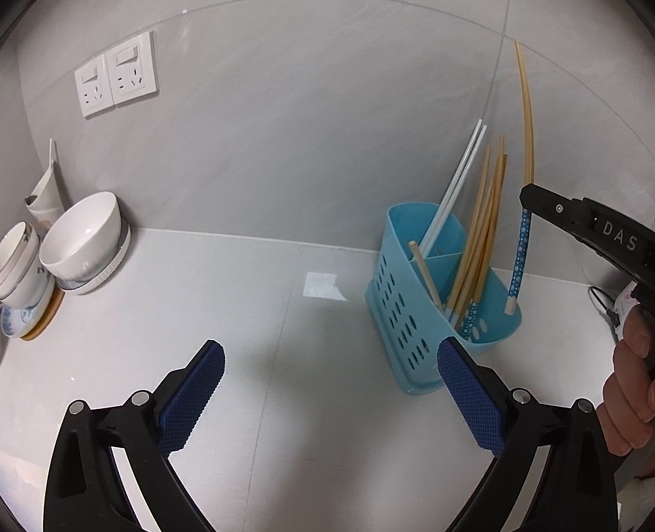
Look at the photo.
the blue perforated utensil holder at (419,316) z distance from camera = 20.6cm
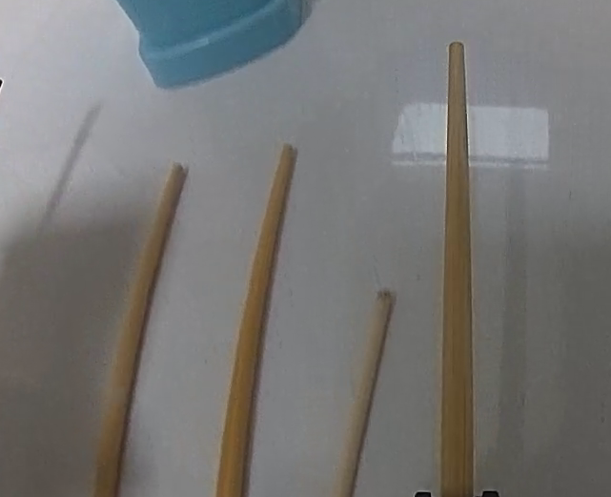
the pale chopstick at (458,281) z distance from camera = 16.9cm
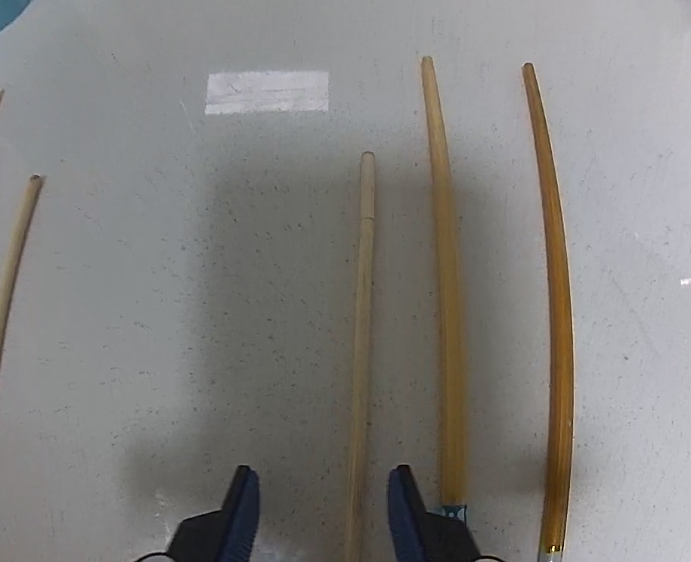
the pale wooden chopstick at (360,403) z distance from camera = 12.9cm
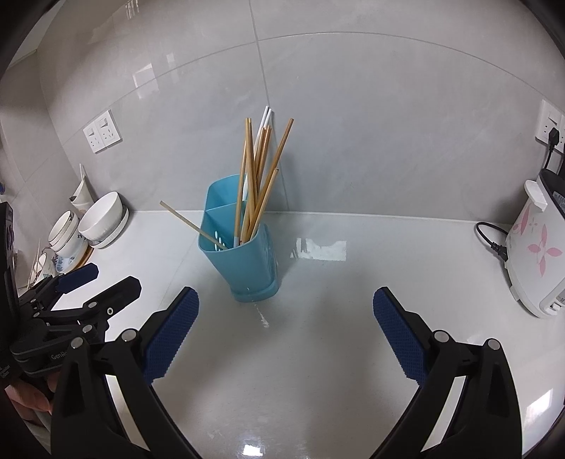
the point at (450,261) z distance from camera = 30.5cm
